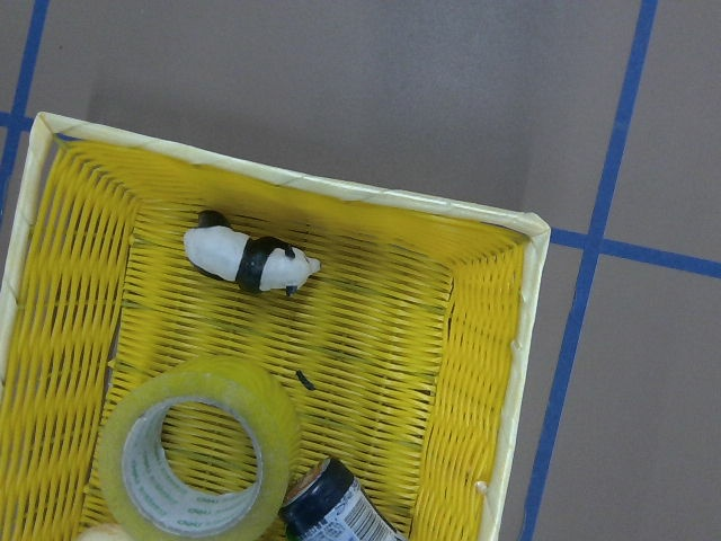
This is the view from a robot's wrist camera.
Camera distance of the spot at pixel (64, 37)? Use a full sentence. The range from the camera to the spot at pixel (64, 37) is 14.0 inches.
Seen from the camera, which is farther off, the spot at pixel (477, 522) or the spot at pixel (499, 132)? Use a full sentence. In this photo, of the spot at pixel (477, 522) and the spot at pixel (499, 132), the more distant one is the spot at pixel (499, 132).
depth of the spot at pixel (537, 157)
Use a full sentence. The distance between the lens and the spot at pixel (537, 157) is 13.2 inches.
